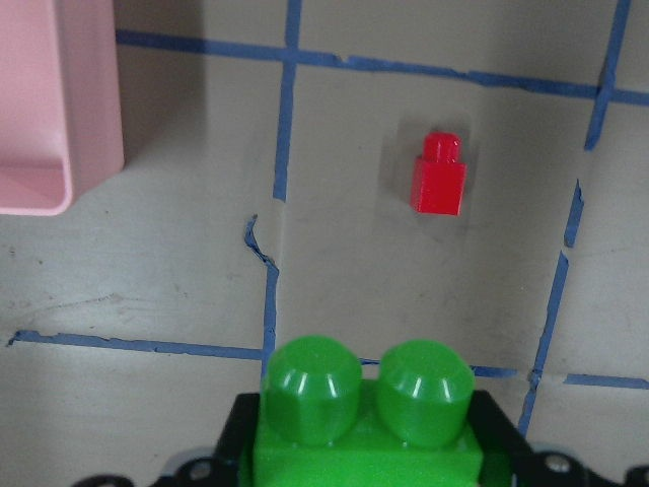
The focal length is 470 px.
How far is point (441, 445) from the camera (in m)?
0.132
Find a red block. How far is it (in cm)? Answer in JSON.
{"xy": [440, 172], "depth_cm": 33.5}
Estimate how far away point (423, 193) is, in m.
0.339
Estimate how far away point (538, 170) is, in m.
0.368
